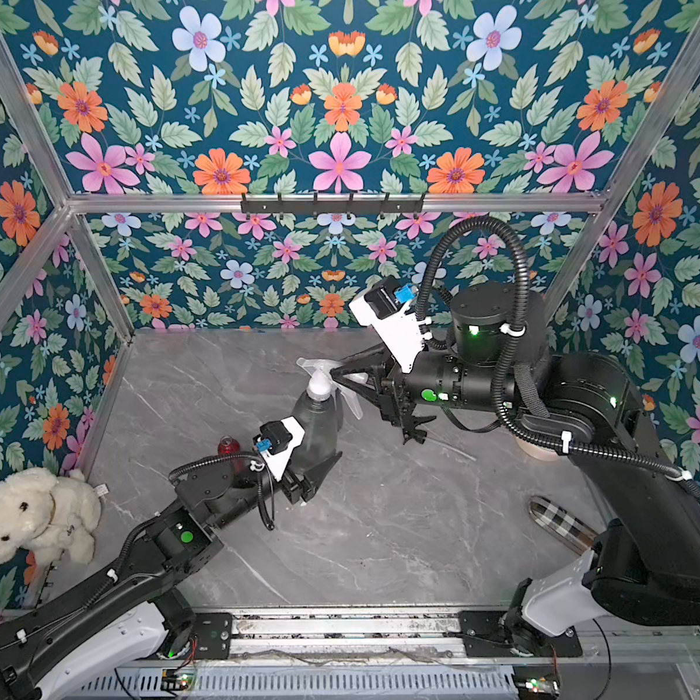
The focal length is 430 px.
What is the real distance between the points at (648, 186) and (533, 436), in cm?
81.4
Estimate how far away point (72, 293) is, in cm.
101.8
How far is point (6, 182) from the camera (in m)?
0.798
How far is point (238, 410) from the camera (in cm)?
106.3
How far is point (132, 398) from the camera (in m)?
1.095
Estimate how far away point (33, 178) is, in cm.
86.9
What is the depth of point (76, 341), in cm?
103.9
